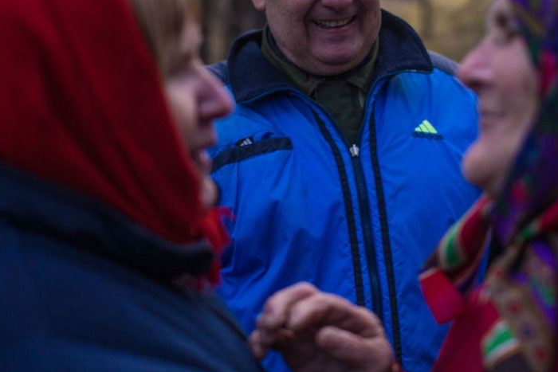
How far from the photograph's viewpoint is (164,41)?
131cm

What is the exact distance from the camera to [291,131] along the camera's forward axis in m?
2.54

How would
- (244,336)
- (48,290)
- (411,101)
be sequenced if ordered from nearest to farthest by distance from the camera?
(48,290) < (244,336) < (411,101)

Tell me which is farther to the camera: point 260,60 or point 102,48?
point 260,60

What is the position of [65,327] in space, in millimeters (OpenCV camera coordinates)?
(-278, 187, 1196)

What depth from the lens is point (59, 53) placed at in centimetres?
120

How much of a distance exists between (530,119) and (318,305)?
56cm

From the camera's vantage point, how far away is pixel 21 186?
4.09 ft

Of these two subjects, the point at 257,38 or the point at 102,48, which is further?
the point at 257,38

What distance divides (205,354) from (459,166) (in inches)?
54.8

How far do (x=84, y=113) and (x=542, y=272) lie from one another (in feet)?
2.34

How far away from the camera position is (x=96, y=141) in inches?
48.5

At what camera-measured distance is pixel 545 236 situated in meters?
1.33

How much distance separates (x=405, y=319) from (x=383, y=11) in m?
1.06

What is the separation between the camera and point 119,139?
1.24 meters

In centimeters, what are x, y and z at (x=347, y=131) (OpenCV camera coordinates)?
(21, -17, 262)

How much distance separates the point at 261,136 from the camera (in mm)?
2519

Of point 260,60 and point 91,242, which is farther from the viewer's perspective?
point 260,60

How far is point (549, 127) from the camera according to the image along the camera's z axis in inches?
49.5

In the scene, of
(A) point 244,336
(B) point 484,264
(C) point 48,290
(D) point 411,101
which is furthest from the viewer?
(D) point 411,101

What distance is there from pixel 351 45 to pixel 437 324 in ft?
3.06

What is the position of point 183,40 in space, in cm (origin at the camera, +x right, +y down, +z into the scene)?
(-14, -23, 135)

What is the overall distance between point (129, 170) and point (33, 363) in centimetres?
29
